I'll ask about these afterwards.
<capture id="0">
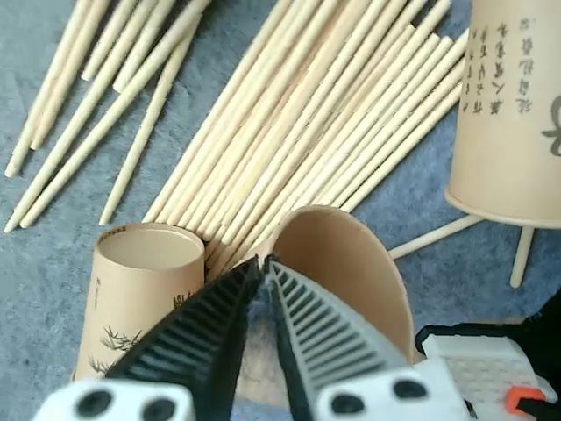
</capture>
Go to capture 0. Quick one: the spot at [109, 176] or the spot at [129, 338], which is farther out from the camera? spot at [109, 176]
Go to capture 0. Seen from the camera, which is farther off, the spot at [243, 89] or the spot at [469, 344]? spot at [469, 344]
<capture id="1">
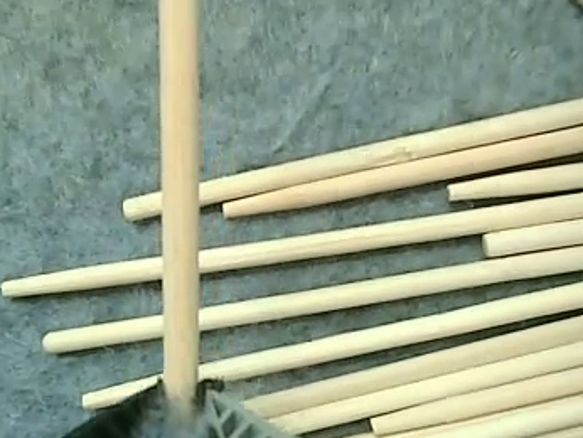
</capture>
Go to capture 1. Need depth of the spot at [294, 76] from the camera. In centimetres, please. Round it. 18
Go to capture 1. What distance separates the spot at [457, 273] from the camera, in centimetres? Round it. 18
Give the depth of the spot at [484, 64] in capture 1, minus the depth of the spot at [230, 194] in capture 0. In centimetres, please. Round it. -4
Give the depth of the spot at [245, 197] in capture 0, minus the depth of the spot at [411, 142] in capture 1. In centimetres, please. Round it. 4
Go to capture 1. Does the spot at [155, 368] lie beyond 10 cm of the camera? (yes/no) Yes.
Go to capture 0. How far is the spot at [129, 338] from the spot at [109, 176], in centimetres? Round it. 9
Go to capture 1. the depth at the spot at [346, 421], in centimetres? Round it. 18
